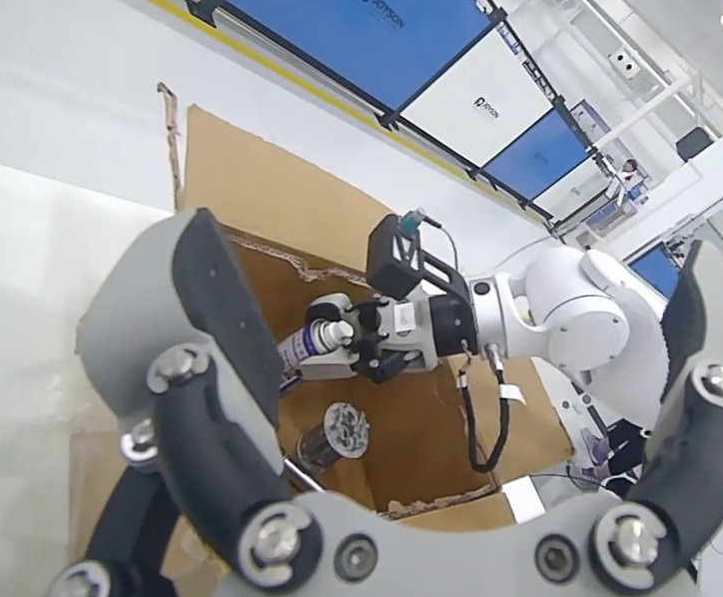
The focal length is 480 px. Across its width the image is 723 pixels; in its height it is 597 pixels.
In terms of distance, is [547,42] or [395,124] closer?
[395,124]

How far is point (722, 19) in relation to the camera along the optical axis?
618.4cm

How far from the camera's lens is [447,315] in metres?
0.42

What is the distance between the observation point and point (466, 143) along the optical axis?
147.24 inches

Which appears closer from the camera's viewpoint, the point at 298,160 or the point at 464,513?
the point at 464,513

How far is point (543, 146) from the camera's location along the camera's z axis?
4163 millimetres

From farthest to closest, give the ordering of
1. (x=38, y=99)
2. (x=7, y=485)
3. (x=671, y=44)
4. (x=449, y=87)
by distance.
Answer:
(x=671, y=44) > (x=449, y=87) > (x=38, y=99) > (x=7, y=485)

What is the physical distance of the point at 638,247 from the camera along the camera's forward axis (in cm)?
611.0

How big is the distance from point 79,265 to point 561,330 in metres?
0.44

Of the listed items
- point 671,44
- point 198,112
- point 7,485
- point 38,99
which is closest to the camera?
point 7,485

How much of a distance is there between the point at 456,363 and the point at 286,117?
6.650 feet

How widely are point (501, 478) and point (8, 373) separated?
0.43 metres

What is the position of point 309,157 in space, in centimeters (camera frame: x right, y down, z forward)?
(-24.1, -64.9, 222.4)

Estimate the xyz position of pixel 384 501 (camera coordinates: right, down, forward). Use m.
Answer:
(0.027, 0.225, 0.573)

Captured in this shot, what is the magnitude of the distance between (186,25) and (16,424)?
2.14 m

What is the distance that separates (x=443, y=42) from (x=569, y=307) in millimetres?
2900

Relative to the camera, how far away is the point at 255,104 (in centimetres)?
213.8

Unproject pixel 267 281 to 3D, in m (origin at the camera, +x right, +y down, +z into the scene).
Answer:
(-0.087, -0.017, 0.480)

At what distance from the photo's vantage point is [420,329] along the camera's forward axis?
0.42 metres

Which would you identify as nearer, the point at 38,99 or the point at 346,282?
the point at 346,282

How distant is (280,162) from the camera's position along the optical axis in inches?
19.62

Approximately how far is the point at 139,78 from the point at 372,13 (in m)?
1.39

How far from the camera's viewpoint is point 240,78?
7.081 feet
